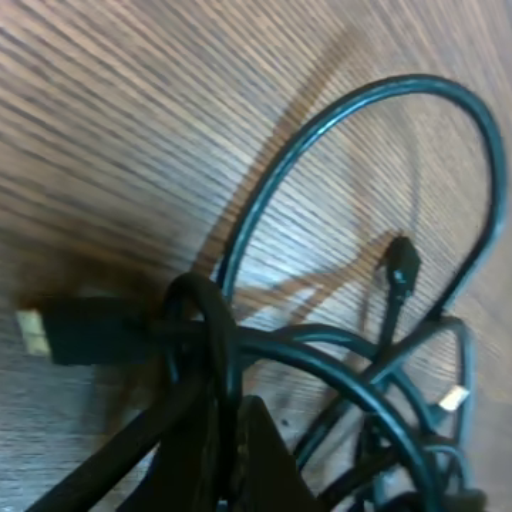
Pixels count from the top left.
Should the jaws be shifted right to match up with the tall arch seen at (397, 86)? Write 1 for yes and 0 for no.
1

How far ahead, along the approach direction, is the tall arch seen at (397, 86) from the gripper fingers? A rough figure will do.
9 cm.

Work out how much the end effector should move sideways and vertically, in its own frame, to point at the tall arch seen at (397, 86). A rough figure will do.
5 cm right, 6 cm up.

